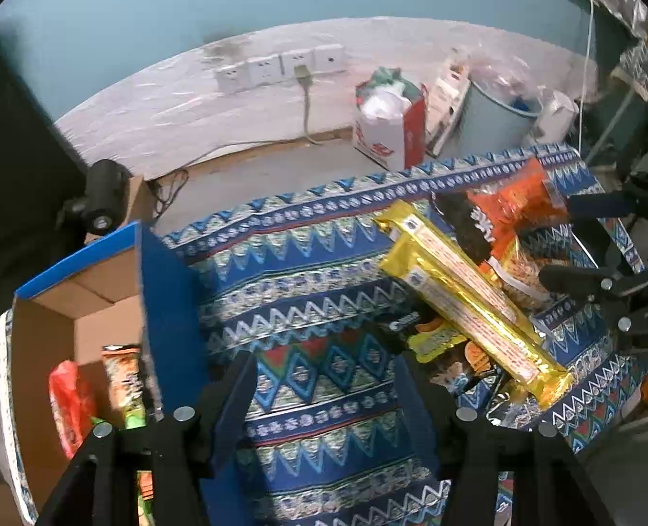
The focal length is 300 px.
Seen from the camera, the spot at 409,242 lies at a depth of 0.270 metres.
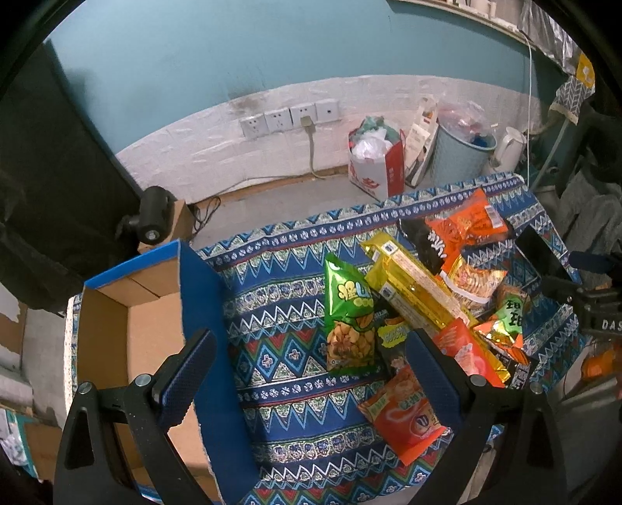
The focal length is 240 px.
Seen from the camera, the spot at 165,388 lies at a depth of 0.062 metres.
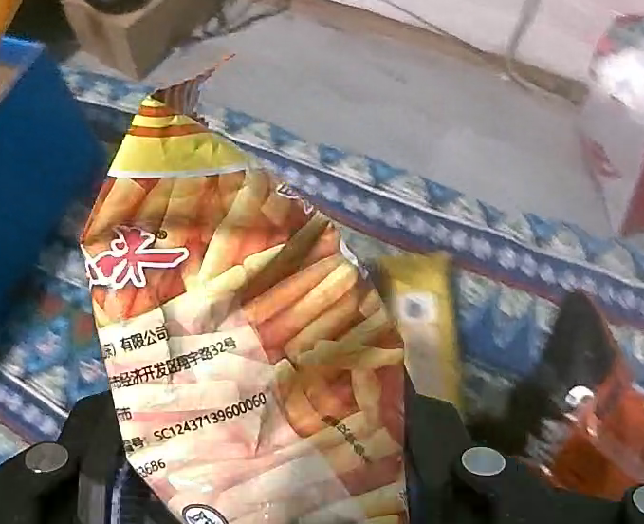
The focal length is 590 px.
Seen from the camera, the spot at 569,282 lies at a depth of 0.326 metres.
